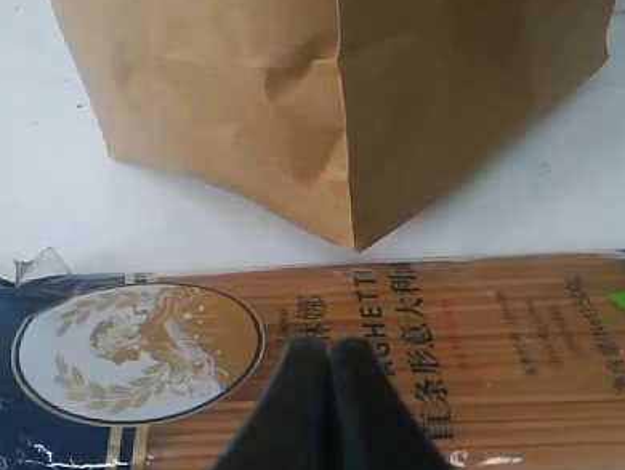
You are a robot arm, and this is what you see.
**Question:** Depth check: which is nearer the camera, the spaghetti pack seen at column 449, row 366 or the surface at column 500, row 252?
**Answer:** the spaghetti pack seen at column 449, row 366

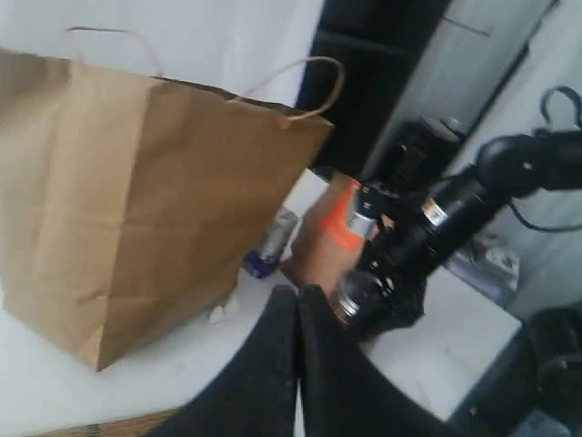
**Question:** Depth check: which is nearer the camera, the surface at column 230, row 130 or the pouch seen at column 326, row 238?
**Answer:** the surface at column 230, row 130

